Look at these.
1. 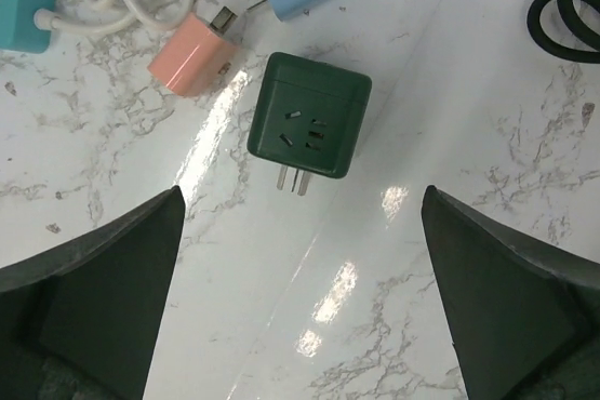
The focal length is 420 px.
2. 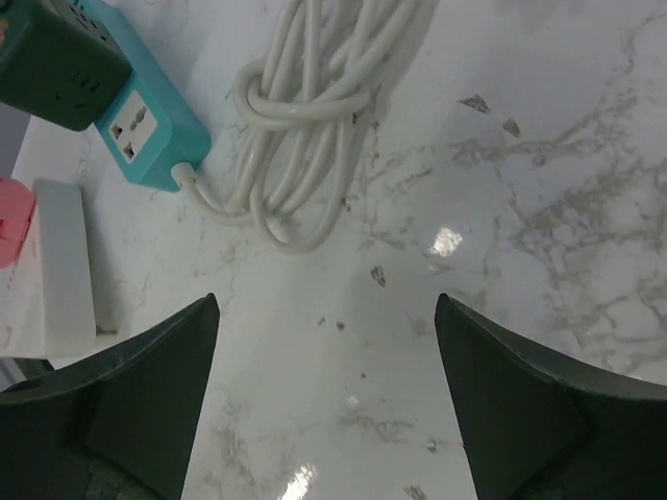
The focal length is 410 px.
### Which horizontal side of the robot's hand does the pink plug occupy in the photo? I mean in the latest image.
left

